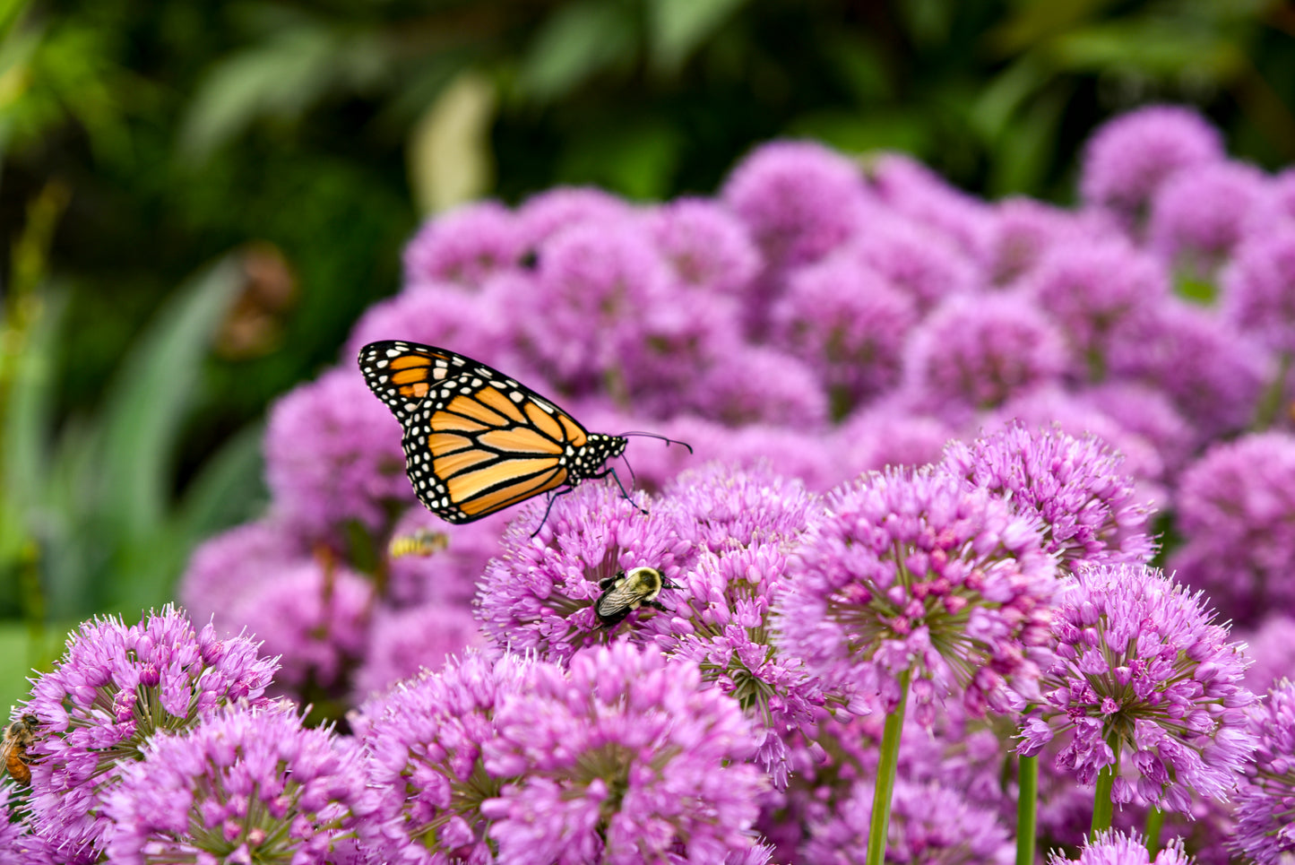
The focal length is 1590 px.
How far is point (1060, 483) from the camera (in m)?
0.326
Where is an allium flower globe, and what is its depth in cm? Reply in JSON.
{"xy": [919, 593], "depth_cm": 28.2}
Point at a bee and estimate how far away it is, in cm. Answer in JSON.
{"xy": [629, 594], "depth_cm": 31.7}
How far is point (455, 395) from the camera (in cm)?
44.0
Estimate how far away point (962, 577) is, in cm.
28.2
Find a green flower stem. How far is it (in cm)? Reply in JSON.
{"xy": [1105, 794], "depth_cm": 31.8}
